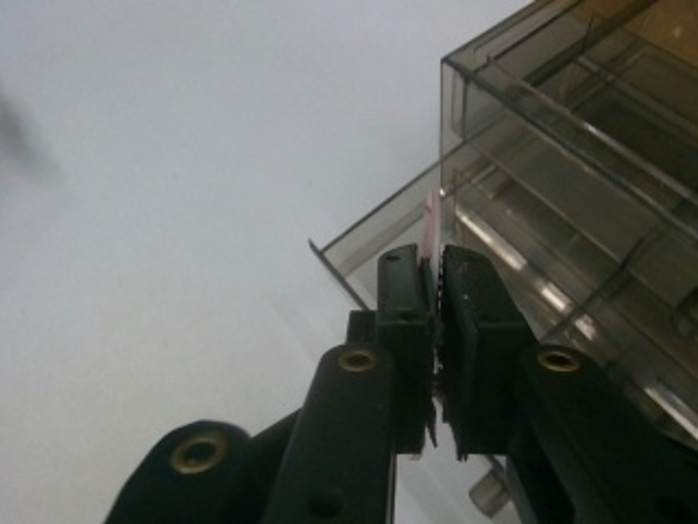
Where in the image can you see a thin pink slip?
[428, 225]

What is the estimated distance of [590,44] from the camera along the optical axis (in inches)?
7.29

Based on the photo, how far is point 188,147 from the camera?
0.298 meters

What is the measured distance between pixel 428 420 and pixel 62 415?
21.5 cm

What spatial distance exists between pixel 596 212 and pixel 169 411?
19.6cm

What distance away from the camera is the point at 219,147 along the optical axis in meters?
0.294

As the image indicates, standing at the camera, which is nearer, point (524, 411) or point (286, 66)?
point (524, 411)

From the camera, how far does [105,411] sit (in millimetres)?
226

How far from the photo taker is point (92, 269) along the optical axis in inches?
10.48

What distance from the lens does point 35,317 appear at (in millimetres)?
257

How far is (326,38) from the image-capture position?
0.328 m

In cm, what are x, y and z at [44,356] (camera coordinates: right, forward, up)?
(-15.0, 24.5, -4.7)

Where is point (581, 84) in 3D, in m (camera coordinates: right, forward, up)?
(0.105, 0.206, 0.080)

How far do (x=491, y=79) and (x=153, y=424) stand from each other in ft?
0.657

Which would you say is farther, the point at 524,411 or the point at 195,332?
the point at 195,332

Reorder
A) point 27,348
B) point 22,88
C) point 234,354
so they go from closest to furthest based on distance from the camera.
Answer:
1. point 234,354
2. point 27,348
3. point 22,88

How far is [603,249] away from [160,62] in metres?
0.321

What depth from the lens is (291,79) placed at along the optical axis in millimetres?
313
